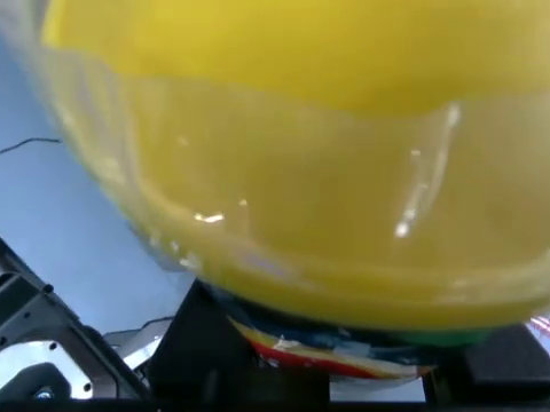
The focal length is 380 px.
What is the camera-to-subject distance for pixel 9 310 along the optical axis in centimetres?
42.6

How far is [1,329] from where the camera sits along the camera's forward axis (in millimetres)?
419

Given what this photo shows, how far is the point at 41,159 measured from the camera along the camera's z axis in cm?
148.7

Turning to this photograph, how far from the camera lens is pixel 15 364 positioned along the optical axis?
391 mm

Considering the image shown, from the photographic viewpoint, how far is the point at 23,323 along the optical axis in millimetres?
420

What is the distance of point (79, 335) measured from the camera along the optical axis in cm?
40.7
